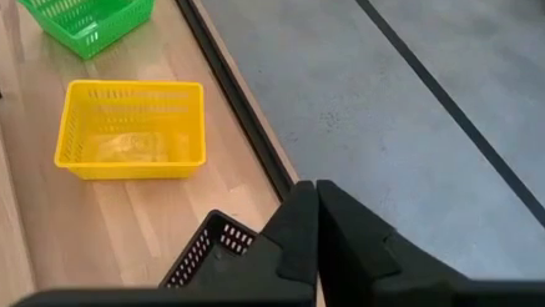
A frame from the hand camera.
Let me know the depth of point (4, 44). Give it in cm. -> 53.6 cm
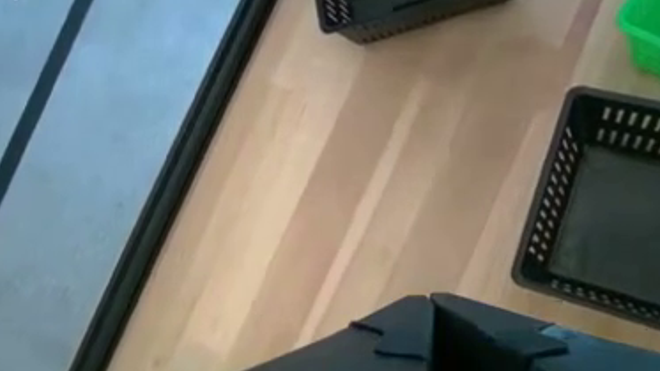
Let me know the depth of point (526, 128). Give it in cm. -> 40.4 cm
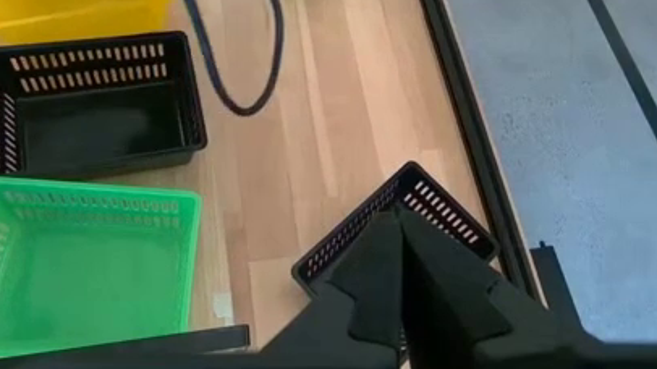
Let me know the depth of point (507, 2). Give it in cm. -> 176.4 cm
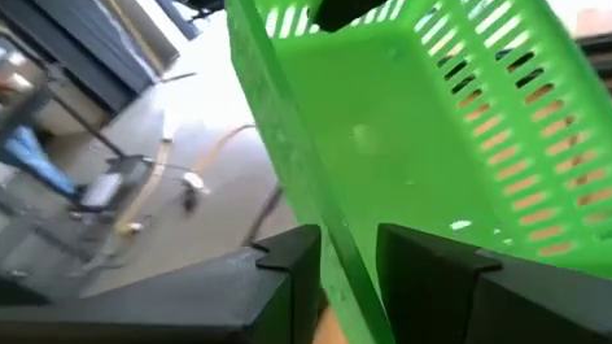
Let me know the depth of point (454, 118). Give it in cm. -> 23.2 cm
